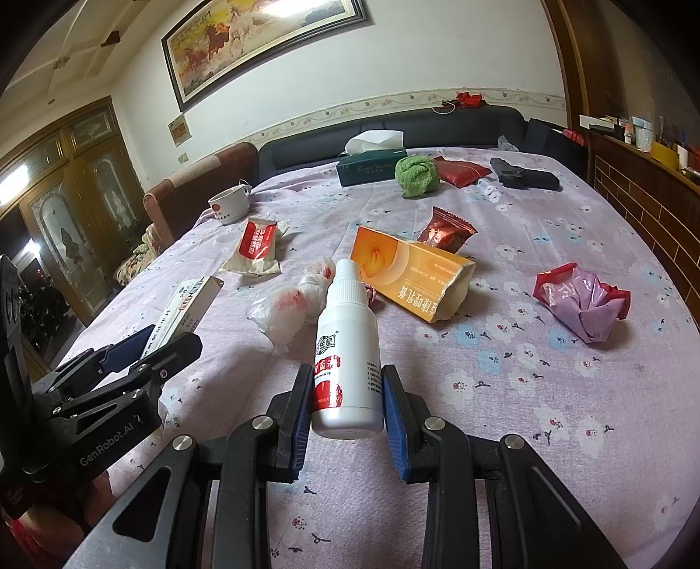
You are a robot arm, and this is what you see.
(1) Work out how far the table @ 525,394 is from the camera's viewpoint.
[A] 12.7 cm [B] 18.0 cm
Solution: [A] 12.7 cm
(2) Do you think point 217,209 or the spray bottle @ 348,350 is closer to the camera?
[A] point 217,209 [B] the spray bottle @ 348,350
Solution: [B] the spray bottle @ 348,350
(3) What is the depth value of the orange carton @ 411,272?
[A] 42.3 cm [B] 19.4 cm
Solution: [B] 19.4 cm
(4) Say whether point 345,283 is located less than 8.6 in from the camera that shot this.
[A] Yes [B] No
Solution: [A] Yes
